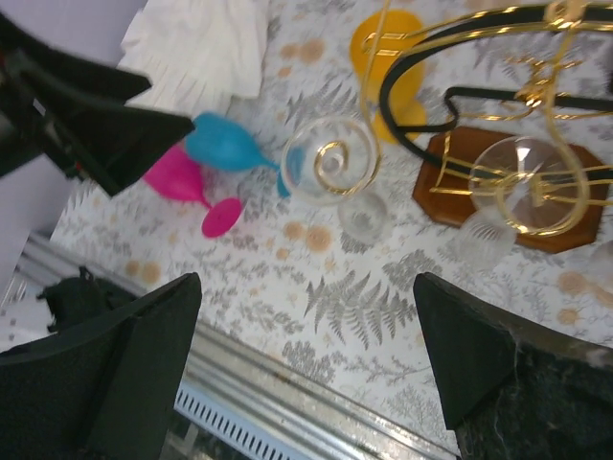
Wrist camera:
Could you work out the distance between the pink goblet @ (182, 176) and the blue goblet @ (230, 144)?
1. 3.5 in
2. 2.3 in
1.
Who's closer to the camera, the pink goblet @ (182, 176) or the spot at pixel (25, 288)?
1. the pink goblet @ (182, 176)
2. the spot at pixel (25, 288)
1.
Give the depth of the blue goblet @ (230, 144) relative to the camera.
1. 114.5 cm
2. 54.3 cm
2.
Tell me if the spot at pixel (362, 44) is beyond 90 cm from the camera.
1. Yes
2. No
2.
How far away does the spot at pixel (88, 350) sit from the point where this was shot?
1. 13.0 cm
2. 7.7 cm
2.
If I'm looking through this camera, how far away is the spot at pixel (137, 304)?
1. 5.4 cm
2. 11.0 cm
2.
